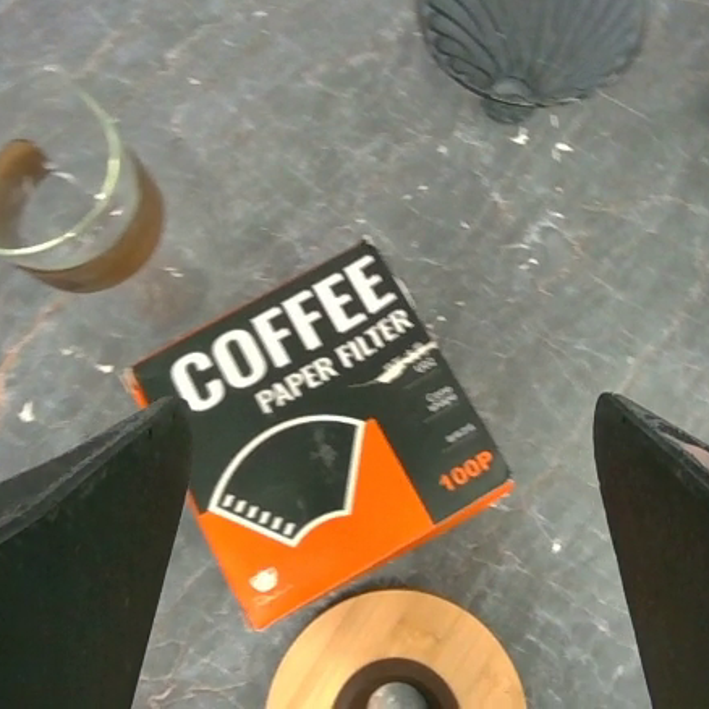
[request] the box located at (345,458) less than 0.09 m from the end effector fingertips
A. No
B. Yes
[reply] A
